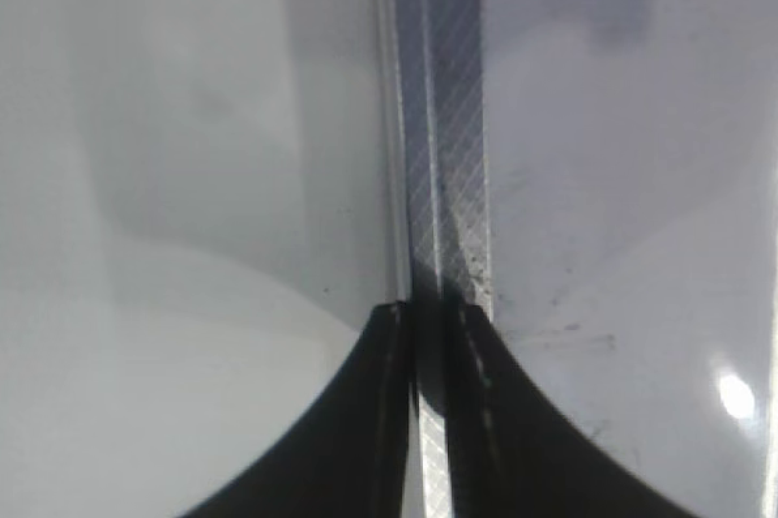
1. What is the Euclidean distance from the gripper fingertips to the frame strip at [441, 152]?
(a) 4 cm
(b) 7 cm
a
